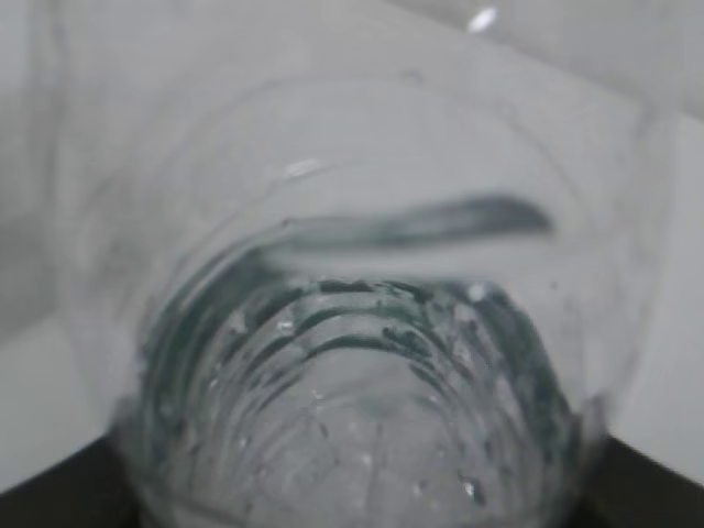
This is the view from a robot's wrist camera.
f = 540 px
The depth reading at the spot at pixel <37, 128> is 28.2cm.
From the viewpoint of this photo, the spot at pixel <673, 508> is 6.0cm away.
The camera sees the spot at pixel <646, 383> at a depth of 21.8cm.
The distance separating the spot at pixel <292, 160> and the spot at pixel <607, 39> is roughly 25.4cm.
